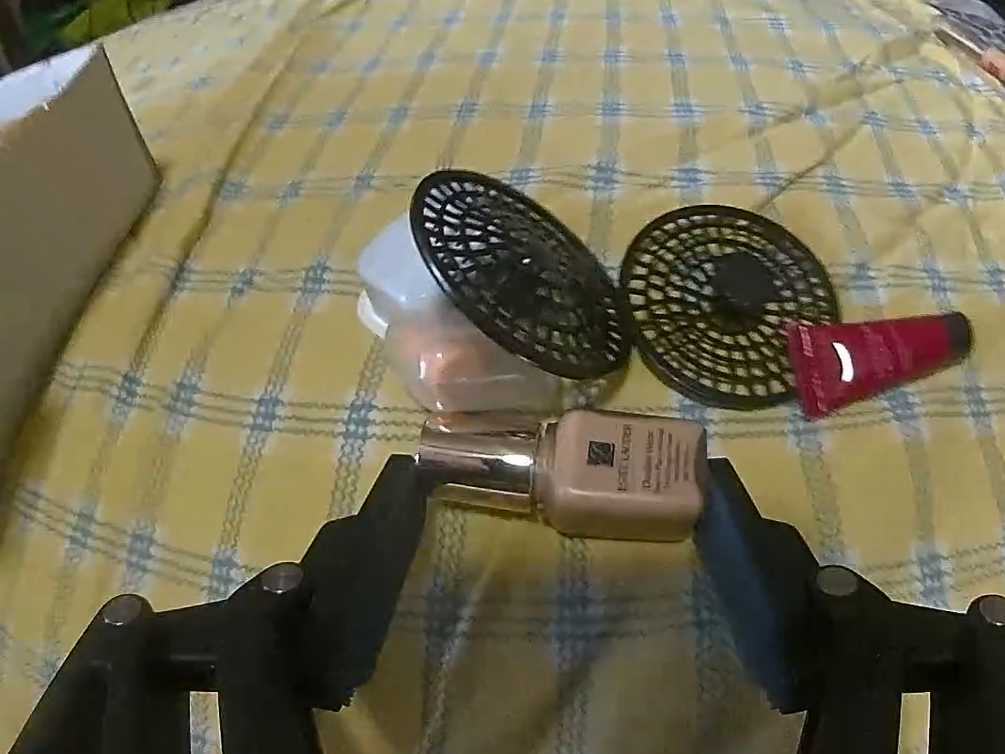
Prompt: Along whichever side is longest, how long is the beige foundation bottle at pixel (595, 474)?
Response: 60 mm

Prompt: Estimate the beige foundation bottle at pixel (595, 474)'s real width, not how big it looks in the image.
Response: 25 mm

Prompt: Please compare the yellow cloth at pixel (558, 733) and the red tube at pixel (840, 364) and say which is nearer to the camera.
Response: The yellow cloth

